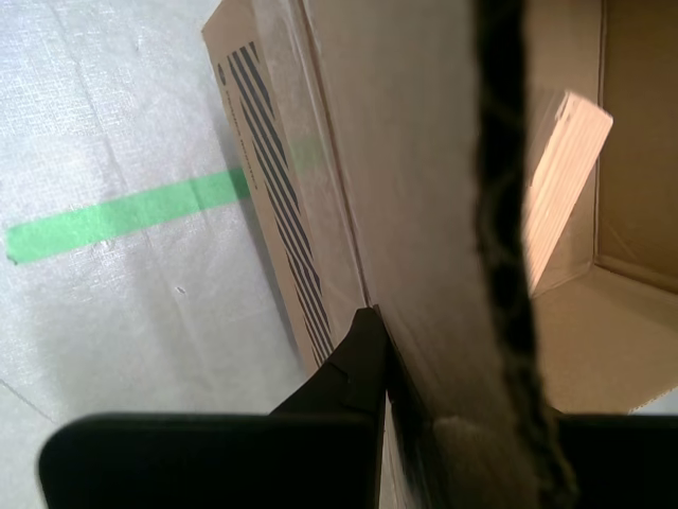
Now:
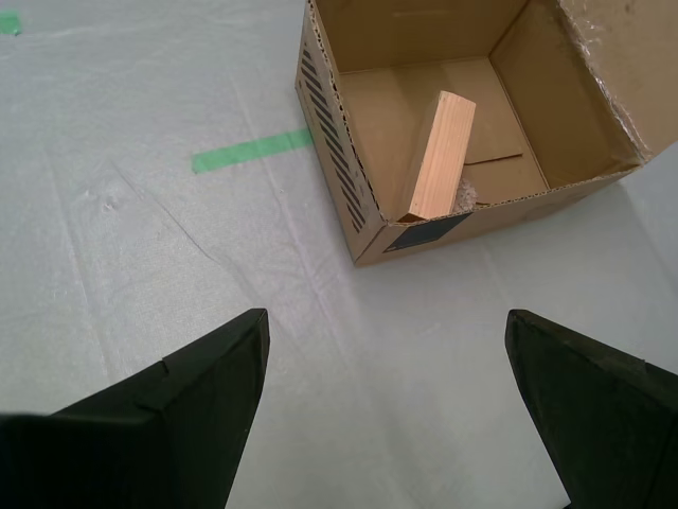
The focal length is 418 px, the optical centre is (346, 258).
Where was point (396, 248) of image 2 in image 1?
hidden
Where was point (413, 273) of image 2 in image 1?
hidden
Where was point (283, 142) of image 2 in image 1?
[184, 198]
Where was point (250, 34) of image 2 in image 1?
out of view
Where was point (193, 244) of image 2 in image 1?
[19, 402]
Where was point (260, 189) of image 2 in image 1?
[143, 287]
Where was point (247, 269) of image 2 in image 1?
hidden
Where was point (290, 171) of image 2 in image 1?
[197, 251]
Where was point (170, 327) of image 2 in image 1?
out of view
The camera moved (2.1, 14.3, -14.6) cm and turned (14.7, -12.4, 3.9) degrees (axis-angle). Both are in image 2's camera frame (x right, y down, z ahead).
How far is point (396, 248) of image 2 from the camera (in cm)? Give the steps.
In image 1: hidden, so can't triangulate
Estimated depth ≈ 34.4 cm
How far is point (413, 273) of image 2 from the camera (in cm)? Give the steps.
In image 1: hidden, so can't triangulate
Estimated depth ≈ 38.3 cm
